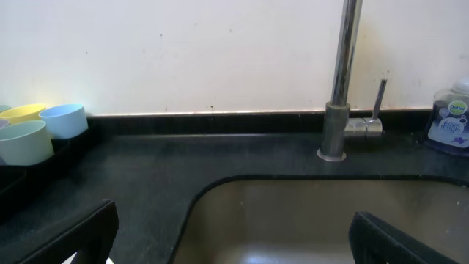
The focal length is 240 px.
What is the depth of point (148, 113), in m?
0.514
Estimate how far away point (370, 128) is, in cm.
37.7
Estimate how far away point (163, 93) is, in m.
0.497
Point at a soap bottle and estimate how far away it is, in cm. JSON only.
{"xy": [448, 120], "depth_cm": 39.5}
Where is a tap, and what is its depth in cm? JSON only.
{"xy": [341, 87], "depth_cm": 37.2}
